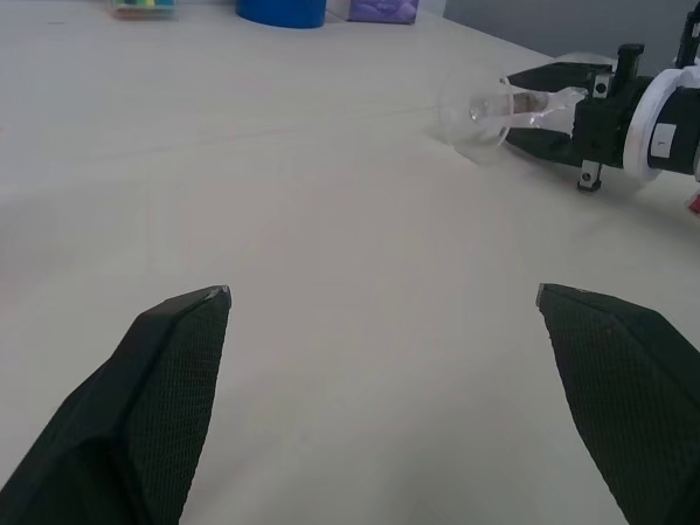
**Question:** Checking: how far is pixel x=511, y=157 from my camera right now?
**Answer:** 0.348 metres

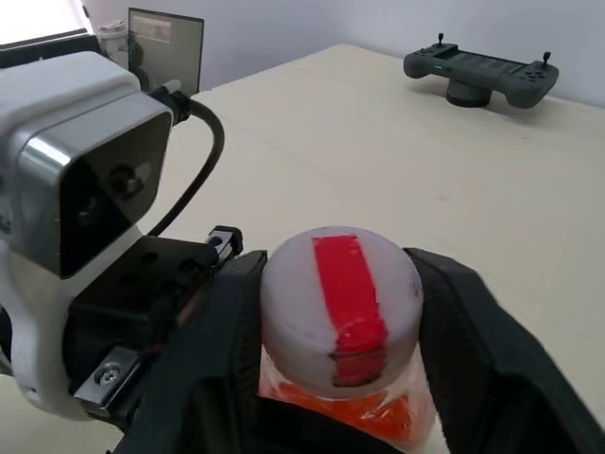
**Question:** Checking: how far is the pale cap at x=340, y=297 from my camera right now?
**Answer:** 0.080 metres

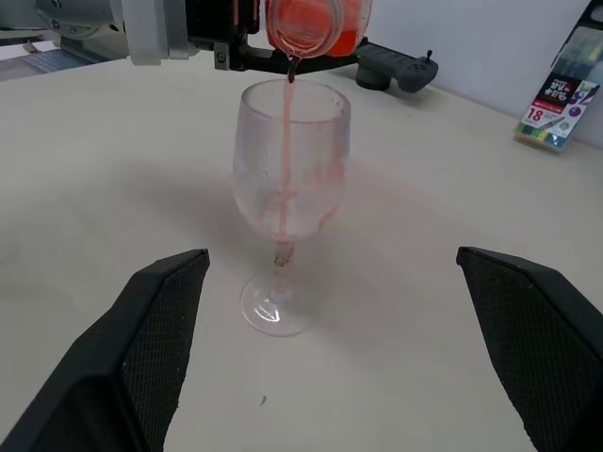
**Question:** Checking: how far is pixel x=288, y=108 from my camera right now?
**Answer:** 0.218 metres

